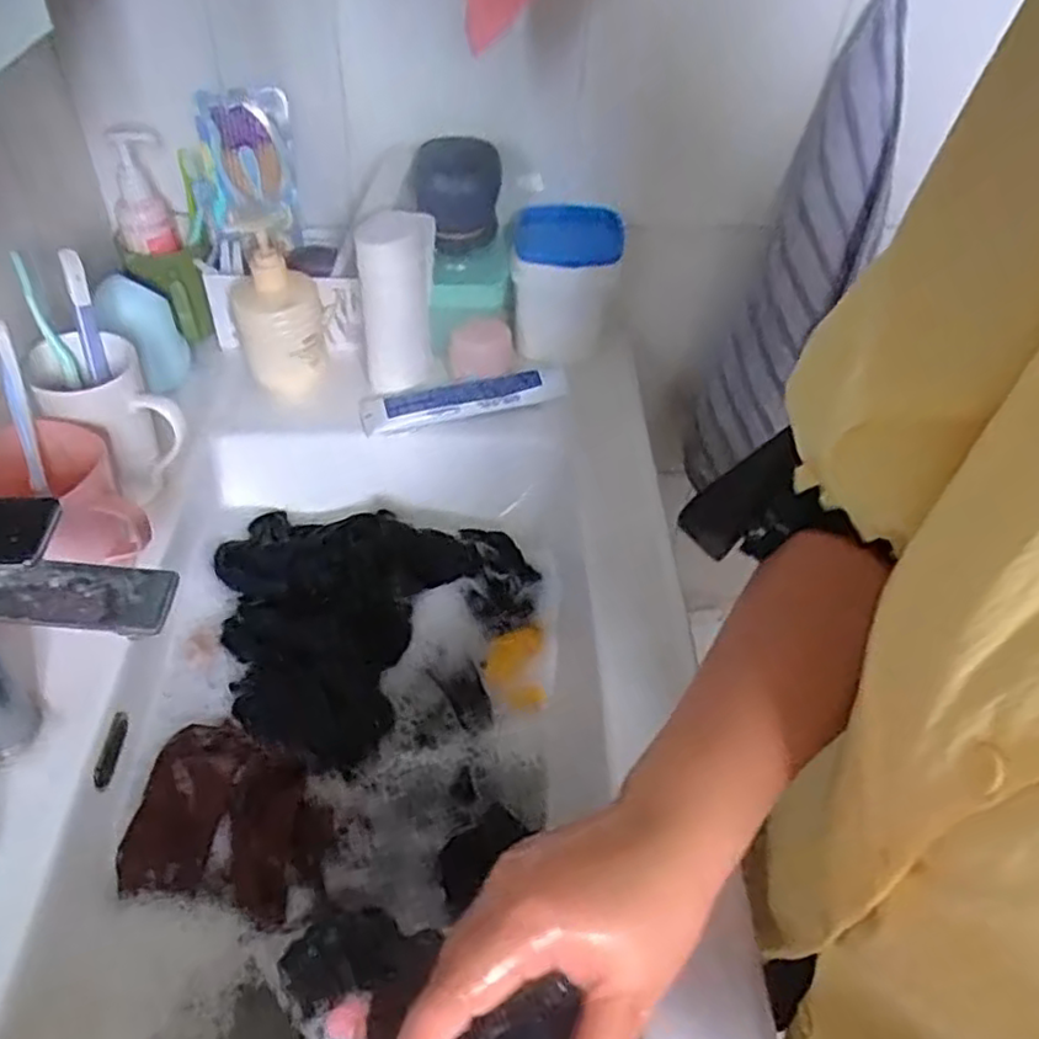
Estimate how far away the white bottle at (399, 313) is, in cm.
68.6
